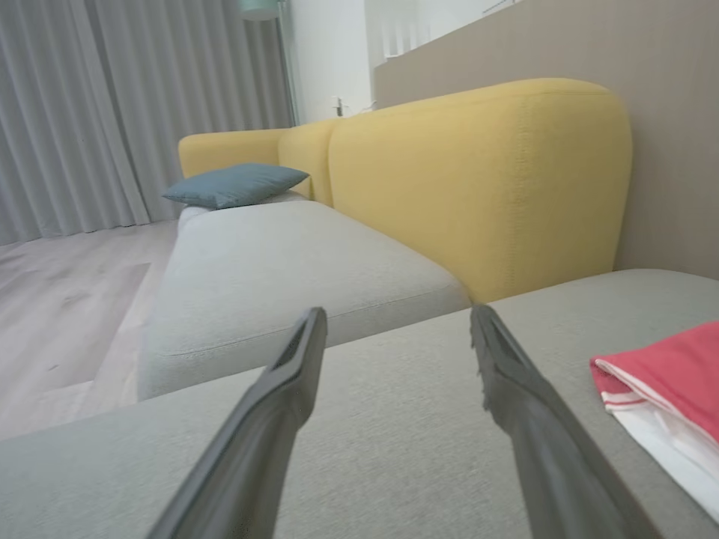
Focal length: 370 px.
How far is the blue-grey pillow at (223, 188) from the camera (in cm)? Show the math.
Actual size ≈ 60.7 cm
Opposite edges: (169, 199), (305, 172)
Apparent size = √((305 − 169)² + (199 − 172)²) = 139 px
Distance = focal length × actual size ÷ apparent size = 370 × 60.7 ÷ 139 = 161.6 cm
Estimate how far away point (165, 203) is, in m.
3.16
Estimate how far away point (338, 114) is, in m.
2.21
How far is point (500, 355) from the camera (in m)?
0.09
